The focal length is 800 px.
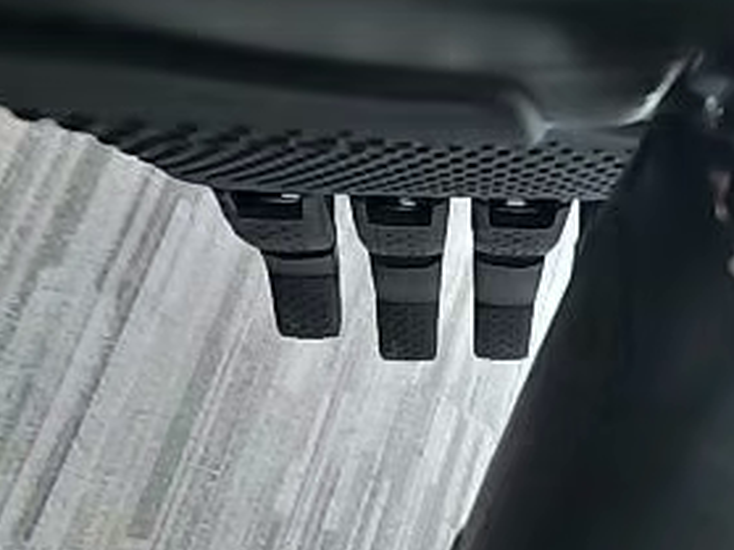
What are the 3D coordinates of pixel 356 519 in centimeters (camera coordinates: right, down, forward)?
(-1.5, 36.6, 117.7)

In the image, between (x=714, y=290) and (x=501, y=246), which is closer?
(x=714, y=290)

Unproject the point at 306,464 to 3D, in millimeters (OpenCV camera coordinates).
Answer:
(-80, 260, 1092)

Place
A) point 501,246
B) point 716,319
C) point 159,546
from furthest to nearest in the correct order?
point 159,546
point 501,246
point 716,319

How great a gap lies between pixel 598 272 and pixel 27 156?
2.599 feet

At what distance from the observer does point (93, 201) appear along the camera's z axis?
2.746 feet

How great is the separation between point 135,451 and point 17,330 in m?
0.19

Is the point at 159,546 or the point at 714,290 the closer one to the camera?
the point at 714,290

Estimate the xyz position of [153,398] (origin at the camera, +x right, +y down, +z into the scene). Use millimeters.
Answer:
(-228, 137, 906)

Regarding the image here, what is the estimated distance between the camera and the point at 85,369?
83.9 centimetres

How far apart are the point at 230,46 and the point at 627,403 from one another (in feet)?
0.14

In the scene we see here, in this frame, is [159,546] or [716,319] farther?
[159,546]

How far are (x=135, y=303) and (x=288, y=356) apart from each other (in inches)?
9.35

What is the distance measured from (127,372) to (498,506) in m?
0.84

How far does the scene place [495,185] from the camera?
0.381ft

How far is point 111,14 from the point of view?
6.6cm

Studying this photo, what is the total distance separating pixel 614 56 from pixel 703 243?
17 mm

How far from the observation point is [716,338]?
0.06 metres

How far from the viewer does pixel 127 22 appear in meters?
0.07

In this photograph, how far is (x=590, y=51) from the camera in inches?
2.49

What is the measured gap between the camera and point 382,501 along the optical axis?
3.998 ft

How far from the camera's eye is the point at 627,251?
2.54 inches

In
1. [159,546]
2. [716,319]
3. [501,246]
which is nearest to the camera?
[716,319]
